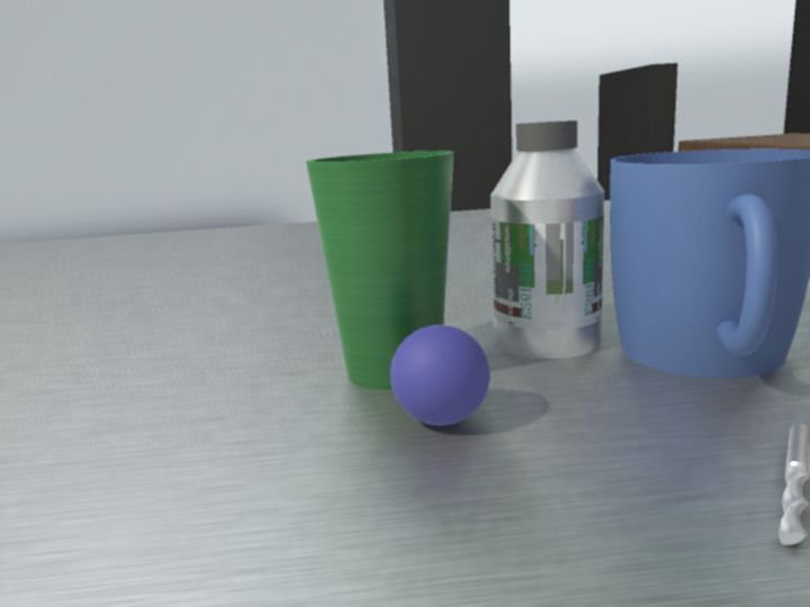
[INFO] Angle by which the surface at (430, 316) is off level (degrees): 84
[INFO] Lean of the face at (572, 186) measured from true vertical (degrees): 34
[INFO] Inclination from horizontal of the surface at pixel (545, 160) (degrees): 56
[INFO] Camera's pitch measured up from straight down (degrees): 75
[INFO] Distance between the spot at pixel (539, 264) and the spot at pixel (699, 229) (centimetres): 7
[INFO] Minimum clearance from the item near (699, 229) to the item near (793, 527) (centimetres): 3
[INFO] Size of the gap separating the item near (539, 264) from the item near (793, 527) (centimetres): 11
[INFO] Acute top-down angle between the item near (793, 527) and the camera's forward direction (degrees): 32
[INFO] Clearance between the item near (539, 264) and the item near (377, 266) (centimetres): 3
